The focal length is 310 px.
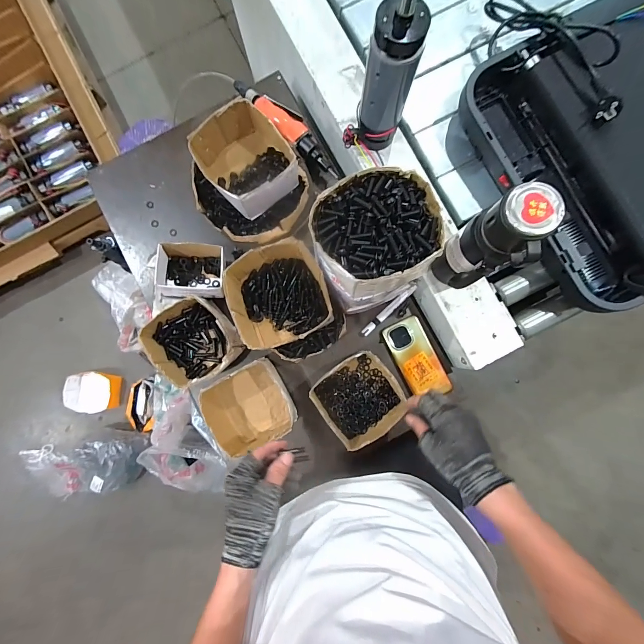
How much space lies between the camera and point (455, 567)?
1.162 feet

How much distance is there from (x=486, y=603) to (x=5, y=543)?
1750 millimetres

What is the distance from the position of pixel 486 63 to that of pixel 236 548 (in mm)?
826

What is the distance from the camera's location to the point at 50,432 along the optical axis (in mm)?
1259

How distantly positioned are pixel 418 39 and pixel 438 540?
2.087ft

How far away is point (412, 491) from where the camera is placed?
1.513ft

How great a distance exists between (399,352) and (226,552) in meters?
0.422

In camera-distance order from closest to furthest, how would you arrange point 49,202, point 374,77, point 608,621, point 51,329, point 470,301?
point 608,621 < point 374,77 < point 470,301 < point 49,202 < point 51,329

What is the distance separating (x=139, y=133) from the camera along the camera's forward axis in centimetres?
105.1

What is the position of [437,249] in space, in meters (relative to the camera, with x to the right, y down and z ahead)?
(0.144, -0.090, 0.388)

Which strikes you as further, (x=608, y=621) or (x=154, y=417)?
(x=154, y=417)

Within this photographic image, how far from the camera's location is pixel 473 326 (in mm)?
563

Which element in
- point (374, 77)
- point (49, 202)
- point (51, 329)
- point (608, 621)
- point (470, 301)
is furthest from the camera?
point (51, 329)

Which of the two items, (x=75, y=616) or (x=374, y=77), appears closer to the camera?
(x=374, y=77)

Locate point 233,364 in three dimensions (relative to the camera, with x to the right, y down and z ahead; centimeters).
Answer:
(-17.6, 8.5, 61.9)

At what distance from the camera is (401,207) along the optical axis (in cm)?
39.5

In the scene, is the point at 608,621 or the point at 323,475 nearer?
the point at 608,621

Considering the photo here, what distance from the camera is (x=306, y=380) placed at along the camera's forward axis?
0.626 meters

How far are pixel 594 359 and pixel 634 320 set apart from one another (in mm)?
217

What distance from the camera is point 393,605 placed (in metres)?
0.288

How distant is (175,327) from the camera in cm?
61.7

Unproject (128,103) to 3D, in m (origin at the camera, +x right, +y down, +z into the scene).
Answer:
(-0.865, -0.973, 1.385)

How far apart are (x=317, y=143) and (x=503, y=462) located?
133.0 cm
